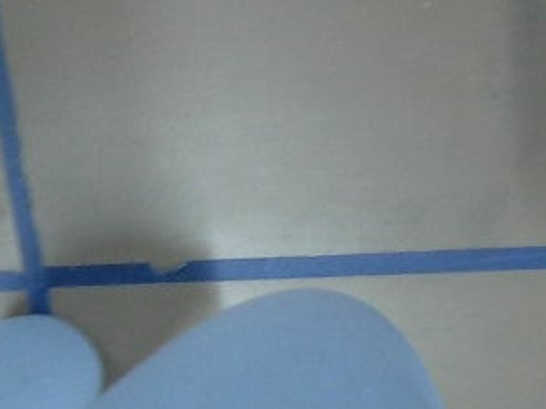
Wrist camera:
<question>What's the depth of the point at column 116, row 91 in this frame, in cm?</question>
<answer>The depth of the point at column 116, row 91 is 36 cm.</answer>
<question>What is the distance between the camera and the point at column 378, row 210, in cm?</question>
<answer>Relative to the camera, the point at column 378, row 210 sits at a depth of 34 cm.</answer>
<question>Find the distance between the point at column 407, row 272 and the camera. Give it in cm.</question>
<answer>The depth of the point at column 407, row 272 is 35 cm.</answer>
